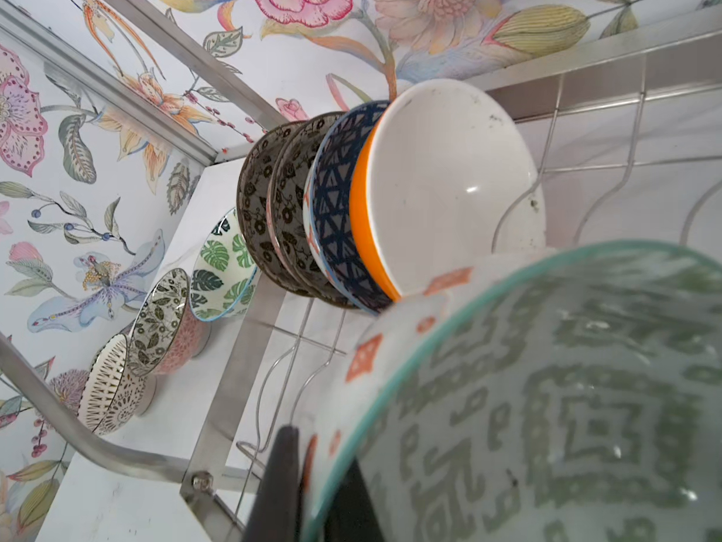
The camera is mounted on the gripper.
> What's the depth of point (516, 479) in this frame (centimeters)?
Estimated at 12.7 centimeters.
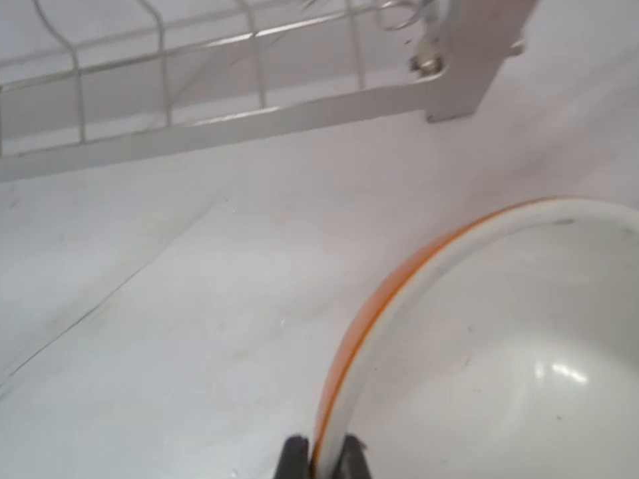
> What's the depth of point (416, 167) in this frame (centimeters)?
Estimated at 19.6 centimeters.
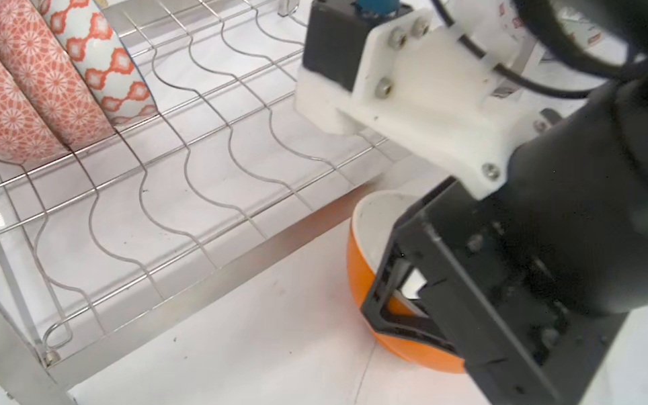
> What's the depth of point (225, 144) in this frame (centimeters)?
Estimated at 38.7 centimeters.
